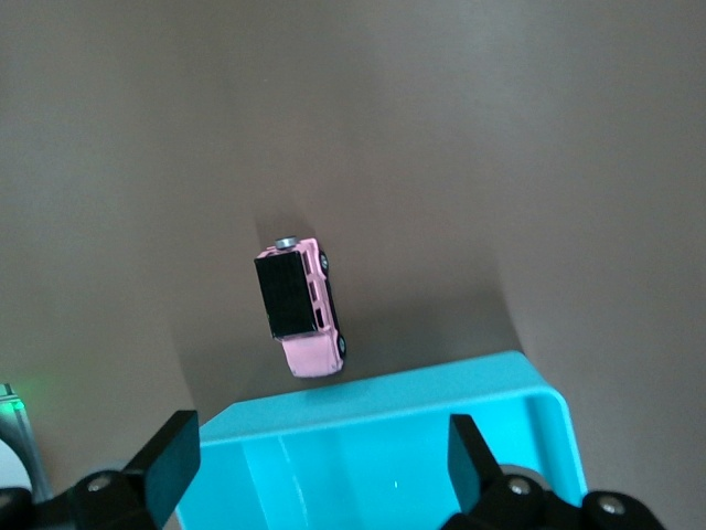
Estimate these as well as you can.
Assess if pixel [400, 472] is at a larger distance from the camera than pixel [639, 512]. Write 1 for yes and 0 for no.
1
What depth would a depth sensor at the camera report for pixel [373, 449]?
about 0.415 m
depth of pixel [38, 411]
about 0.495 m
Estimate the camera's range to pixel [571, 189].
about 0.346 m
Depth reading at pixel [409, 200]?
about 0.373 m
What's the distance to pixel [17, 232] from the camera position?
about 0.462 m
